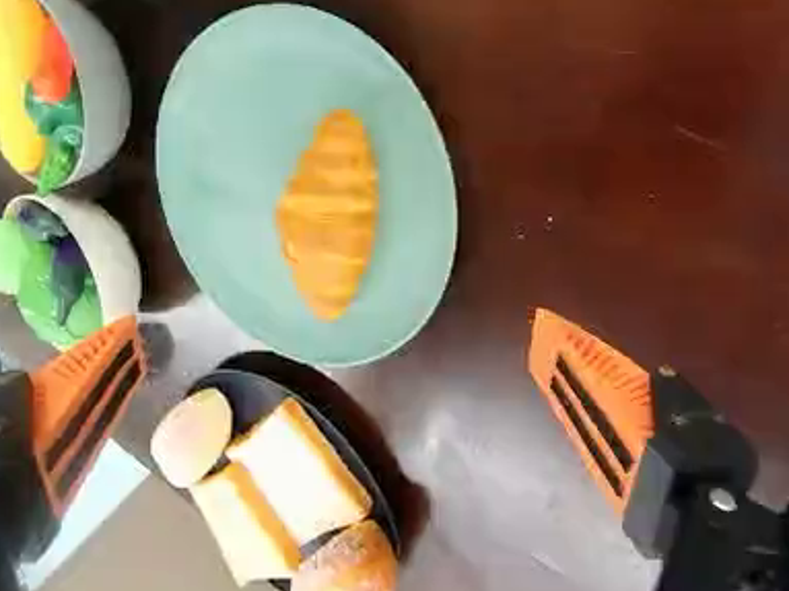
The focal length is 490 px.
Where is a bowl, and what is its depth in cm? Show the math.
Position in the image: (104, 244)
Edge pixels: (39, 196), (139, 300)
Span in the image = sqrt((139 - 39)^2 + (300 - 196)^2) = 144 px
Real span: about 12.3 cm
Depth = focal length * real span / span in the image = 490 * 12.3 / 144 = 41.9 cm
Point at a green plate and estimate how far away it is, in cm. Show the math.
Position in the image: (250, 93)
Edge pixels: (238, 13), (376, 357)
Span in the image = sqrt((376 - 238)^2 + (357 - 13)^2) = 371 px
Real span: about 24.6 cm
Depth = focal length * real span / span in the image = 490 * 24.6 / 371 = 32.5 cm
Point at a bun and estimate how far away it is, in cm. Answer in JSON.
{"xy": [342, 587], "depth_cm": 36.2}
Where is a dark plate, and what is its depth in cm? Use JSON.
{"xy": [256, 394], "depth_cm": 43.6}
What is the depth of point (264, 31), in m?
0.312
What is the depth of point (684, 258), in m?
0.240
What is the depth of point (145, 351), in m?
0.532
